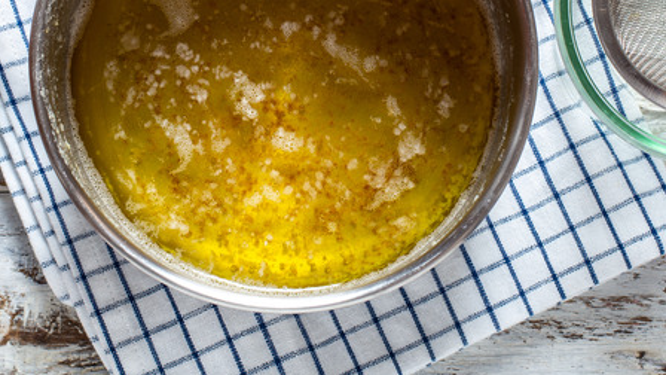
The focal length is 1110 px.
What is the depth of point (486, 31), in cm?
40.7
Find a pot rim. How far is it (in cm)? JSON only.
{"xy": [336, 290], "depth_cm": 38.1}
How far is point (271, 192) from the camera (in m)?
0.404
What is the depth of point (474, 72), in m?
0.408
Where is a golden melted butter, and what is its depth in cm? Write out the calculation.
Pixel: (283, 85)
Endpoints: (89, 17), (479, 156)
Apparent size = √((479 - 89)² + (156 - 17)²) = 414 px
Actual size ≈ 15.2 cm
Depth = focal length × actual size / apparent size = 1110 × 15.2 / 414 = 40.8 cm
